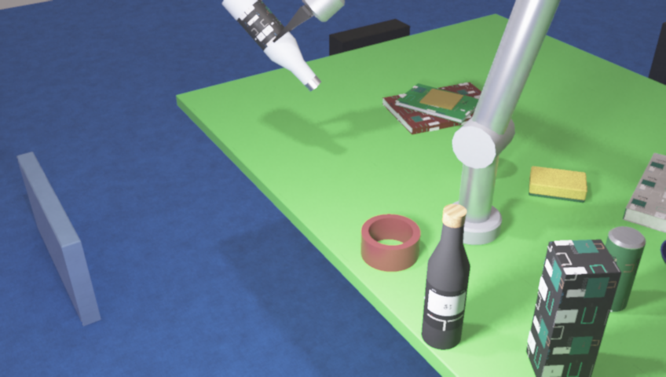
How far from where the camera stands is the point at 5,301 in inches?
92.91

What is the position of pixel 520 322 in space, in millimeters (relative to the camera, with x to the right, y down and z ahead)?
(288, 206, 1081)

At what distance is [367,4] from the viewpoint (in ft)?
15.71

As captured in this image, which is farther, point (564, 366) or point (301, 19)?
point (301, 19)

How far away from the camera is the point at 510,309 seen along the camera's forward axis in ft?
3.63

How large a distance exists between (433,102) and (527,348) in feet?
2.48

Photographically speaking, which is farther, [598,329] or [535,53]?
[535,53]

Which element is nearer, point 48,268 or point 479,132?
point 479,132

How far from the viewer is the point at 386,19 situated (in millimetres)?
4551

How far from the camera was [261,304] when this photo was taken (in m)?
2.34

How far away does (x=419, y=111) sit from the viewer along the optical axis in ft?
5.34

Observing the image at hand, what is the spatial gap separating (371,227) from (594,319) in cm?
42.4

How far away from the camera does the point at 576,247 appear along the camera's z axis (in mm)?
906

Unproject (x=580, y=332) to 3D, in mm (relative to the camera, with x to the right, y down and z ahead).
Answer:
(324, 189, 920)

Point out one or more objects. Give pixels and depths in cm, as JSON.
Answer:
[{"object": "bottle", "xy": [447, 283], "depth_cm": 96.4}, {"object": "book", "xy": [452, 115], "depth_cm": 159.2}]

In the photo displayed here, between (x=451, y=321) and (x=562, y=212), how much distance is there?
0.44 meters

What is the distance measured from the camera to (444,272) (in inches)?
37.72

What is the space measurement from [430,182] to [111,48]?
325.5 cm
